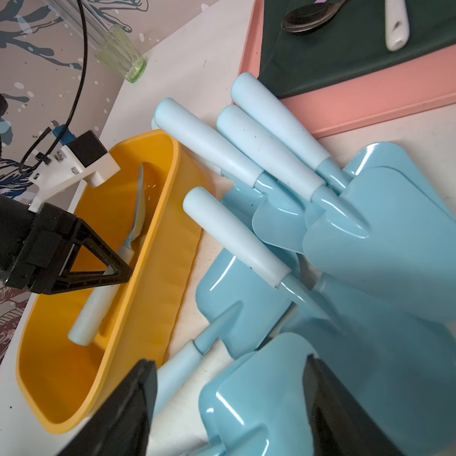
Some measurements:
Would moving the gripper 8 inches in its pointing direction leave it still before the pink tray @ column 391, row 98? no
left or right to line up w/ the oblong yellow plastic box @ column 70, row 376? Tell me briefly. Left, that's it.
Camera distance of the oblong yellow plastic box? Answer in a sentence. The camera is 9.6 inches from the oblong yellow plastic box.
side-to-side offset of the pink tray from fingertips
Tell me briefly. My estimate is 4.8 inches to the right.
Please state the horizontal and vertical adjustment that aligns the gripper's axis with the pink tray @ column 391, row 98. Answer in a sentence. Move the gripper 4.8 inches to the right and 3.2 inches up.
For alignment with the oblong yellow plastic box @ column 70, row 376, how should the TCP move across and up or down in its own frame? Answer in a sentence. Move the gripper 5.9 inches to the left and 5.5 inches down.
